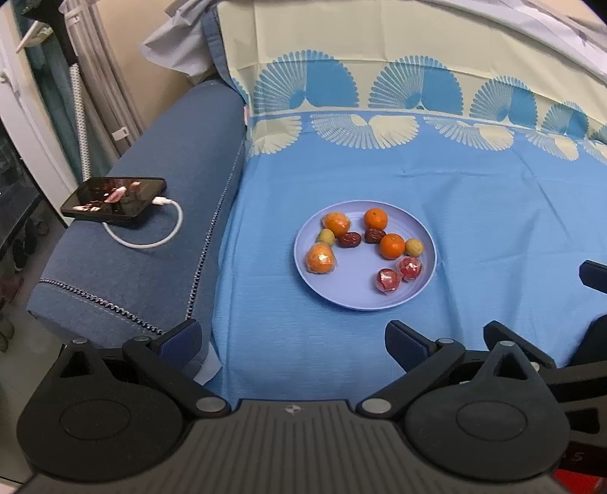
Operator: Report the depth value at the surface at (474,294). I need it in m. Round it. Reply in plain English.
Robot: About 0.32m.
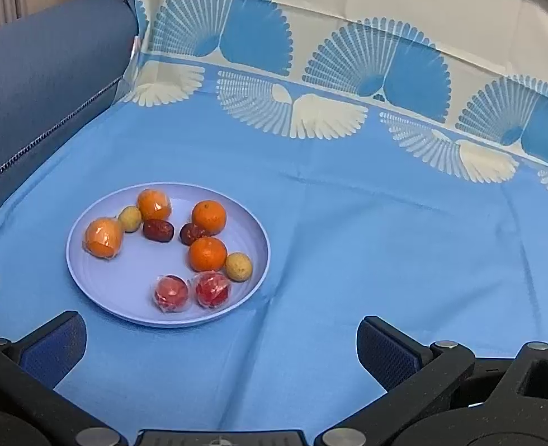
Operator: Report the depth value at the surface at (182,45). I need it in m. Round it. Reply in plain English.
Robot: About 0.70m.
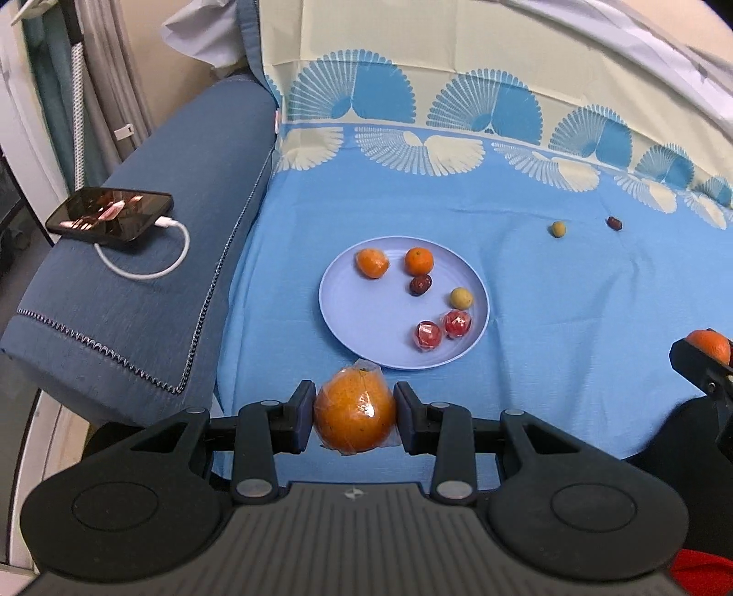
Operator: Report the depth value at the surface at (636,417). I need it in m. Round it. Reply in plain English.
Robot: About 0.29m.
